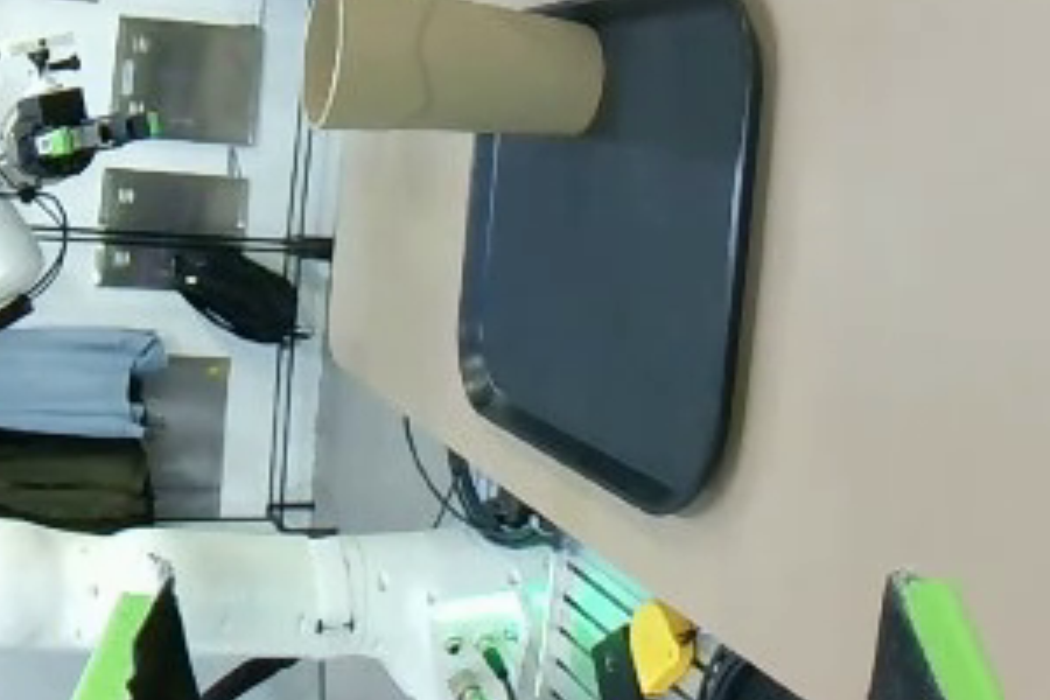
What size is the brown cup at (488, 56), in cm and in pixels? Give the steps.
Physical size ≈ 16.7 cm
Edge pixels: (306, 51), (599, 60)
Size in pixels = √((599 − 306)² + (60 − 51)²) = 293 px
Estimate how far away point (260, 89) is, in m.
4.434
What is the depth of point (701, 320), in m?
0.598
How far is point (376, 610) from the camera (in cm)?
106.3
